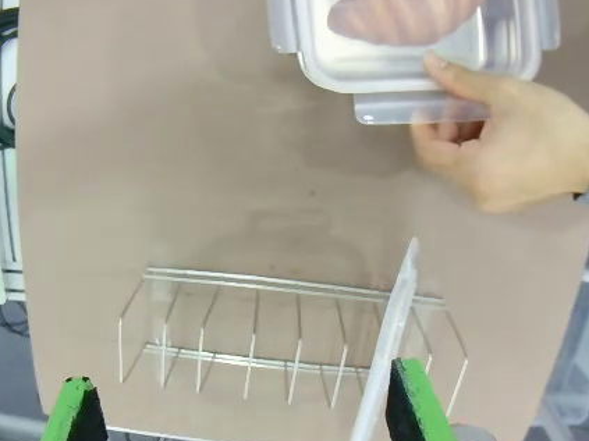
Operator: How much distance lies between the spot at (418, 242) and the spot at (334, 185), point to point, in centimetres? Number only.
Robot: 9.8
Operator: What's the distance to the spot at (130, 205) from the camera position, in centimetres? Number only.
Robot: 48.0
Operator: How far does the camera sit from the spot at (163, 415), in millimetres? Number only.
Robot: 535
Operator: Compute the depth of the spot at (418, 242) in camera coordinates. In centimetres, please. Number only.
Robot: 47.6
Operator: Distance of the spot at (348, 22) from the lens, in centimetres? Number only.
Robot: 40.4
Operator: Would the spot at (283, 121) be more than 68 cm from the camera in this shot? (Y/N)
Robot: N
